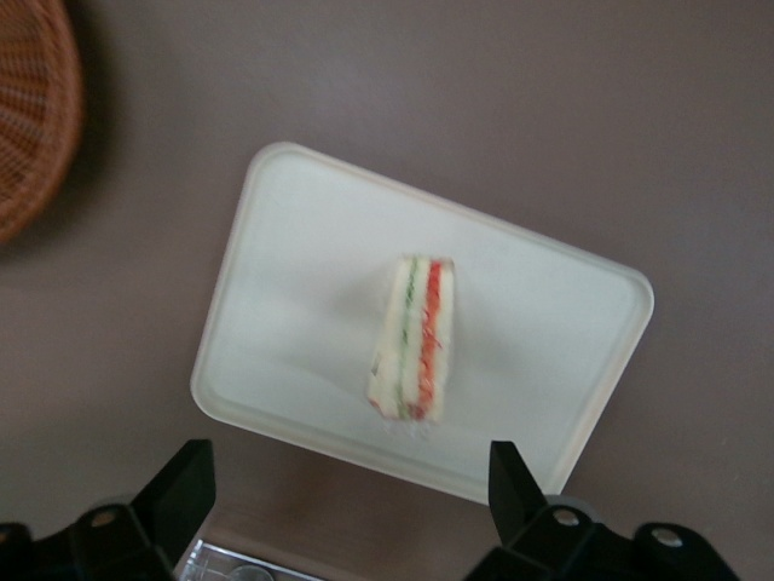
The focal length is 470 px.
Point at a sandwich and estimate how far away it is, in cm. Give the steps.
Pixel: (415, 335)
Edges: (380, 332), (452, 345)
Apparent size = sqrt((452 - 380)^2 + (345 - 332)^2) = 73 px
Actual size ≈ 6.0 cm
Depth = focal length * actual size / apparent size = 470 * 6.0 / 73 = 38.6 cm
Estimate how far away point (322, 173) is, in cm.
40.1
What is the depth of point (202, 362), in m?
0.441
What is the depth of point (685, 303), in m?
0.428
